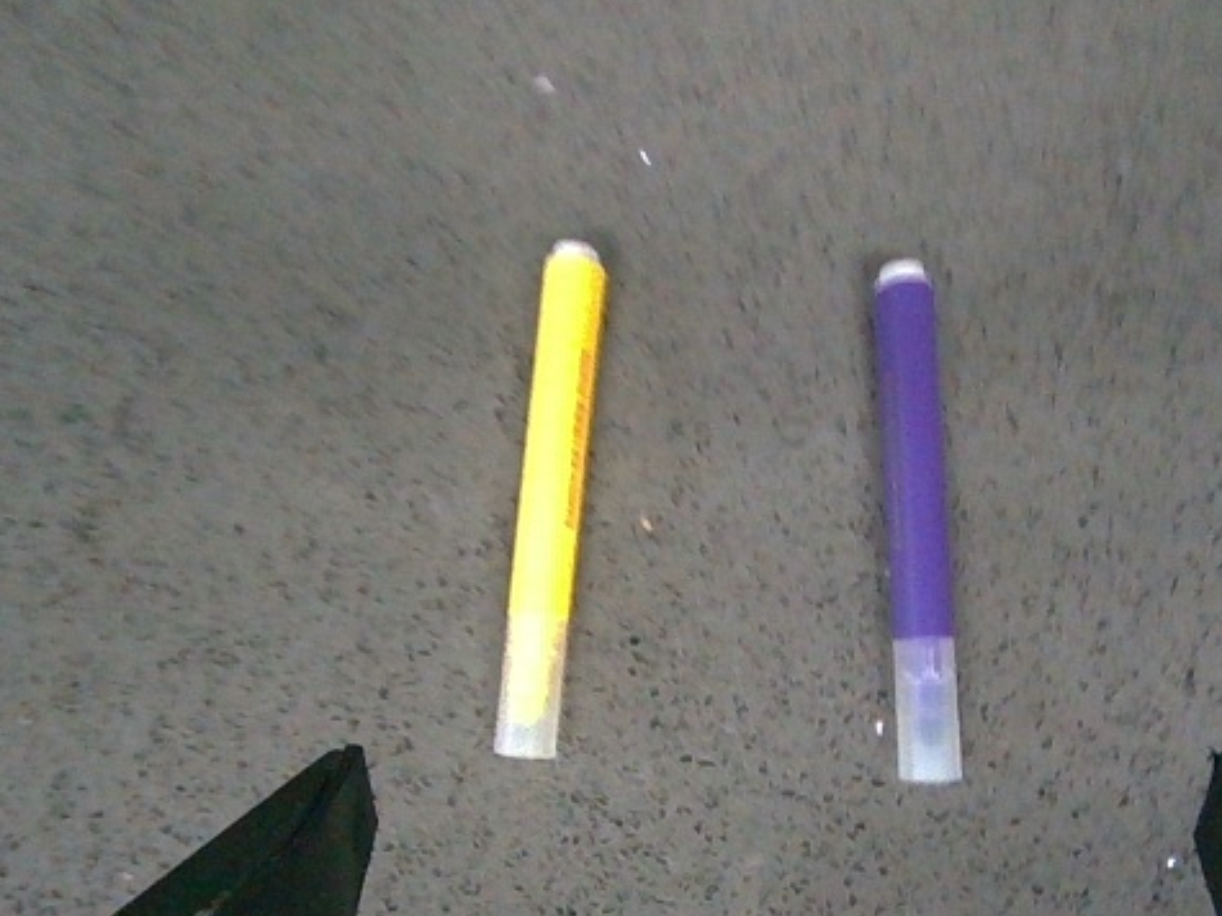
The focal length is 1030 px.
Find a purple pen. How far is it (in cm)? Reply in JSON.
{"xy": [904, 304], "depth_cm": 25.4}
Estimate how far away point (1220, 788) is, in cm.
9.7
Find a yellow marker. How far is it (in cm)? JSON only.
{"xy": [572, 276], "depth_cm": 25.5}
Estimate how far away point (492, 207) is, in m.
0.270
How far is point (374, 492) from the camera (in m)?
0.261
